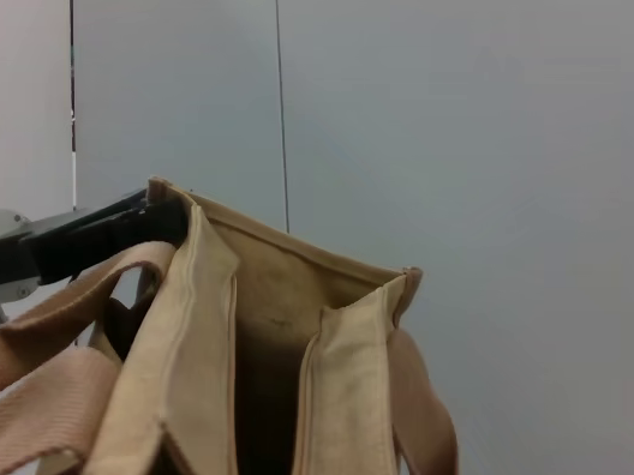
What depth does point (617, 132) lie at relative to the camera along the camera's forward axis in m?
0.61

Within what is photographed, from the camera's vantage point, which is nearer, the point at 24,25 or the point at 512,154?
the point at 512,154

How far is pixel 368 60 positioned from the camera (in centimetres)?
78.3

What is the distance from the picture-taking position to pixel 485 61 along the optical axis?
0.69 metres

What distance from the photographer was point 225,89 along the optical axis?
922 millimetres

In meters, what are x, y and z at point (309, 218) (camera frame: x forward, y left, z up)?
(0.820, 0.009, 0.021)

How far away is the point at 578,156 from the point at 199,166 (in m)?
0.49

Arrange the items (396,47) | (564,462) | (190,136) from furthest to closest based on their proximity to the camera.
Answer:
1. (190,136)
2. (396,47)
3. (564,462)

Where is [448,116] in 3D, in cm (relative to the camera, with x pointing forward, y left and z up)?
(71.6, -12.9, 11.9)

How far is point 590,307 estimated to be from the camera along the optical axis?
620 mm

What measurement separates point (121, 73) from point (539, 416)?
74.2 centimetres

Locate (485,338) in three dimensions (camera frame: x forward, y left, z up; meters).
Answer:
(0.674, -0.157, -0.094)

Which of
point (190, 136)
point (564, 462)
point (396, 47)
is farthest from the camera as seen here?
point (190, 136)

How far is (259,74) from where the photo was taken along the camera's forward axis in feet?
2.91

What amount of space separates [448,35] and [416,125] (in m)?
0.09

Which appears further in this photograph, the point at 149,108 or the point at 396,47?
the point at 149,108

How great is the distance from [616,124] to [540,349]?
0.20 meters

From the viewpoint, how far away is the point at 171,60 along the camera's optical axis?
0.99 meters

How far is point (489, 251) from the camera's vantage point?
679 millimetres

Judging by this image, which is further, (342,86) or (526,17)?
(342,86)

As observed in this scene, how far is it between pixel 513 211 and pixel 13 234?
17.17 inches

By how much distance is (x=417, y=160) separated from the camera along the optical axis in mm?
735

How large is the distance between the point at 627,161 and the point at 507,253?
0.13 metres
